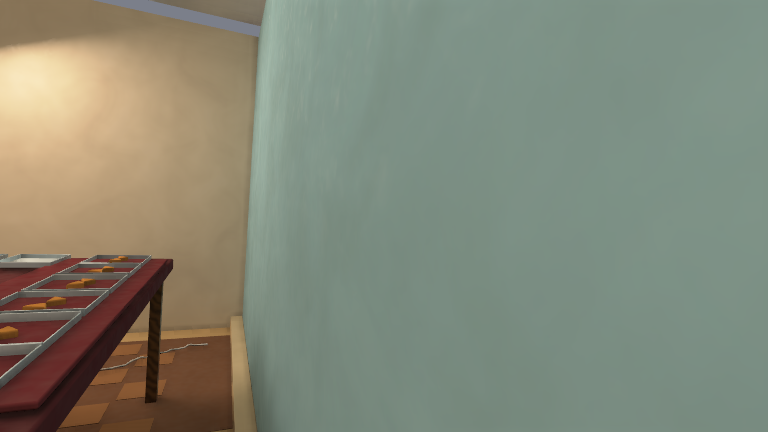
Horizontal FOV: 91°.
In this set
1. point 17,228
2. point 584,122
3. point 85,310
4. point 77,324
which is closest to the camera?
point 584,122

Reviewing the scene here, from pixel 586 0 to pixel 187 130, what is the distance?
125.06 inches

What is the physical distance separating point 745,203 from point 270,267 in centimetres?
146.8

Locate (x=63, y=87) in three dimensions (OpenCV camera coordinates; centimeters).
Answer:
(-218.6, -87.6, 259.3)

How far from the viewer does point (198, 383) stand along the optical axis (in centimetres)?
213.6

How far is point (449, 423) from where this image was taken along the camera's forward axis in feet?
0.98

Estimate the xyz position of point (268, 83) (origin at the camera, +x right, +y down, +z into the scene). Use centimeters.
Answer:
(-60.2, -69.1, 198.2)

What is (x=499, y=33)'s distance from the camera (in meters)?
0.27

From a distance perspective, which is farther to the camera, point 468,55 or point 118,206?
point 118,206

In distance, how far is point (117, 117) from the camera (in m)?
2.72

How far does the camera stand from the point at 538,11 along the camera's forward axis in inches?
9.24

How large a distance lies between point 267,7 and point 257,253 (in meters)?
1.50

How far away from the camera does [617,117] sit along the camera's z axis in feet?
0.60

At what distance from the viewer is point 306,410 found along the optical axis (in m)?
0.77

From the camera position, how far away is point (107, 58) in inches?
105.44

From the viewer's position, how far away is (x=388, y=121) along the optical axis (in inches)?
17.65

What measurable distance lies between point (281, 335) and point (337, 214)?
650 mm

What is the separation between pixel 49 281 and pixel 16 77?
2.10m

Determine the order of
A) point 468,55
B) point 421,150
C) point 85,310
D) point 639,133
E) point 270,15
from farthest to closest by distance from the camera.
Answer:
point 270,15
point 85,310
point 421,150
point 468,55
point 639,133

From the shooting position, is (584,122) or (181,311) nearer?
(584,122)

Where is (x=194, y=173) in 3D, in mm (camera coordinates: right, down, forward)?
(-1458, -327, 2926)

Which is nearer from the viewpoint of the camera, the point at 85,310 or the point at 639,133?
the point at 639,133

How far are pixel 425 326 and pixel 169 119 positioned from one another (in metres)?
3.10
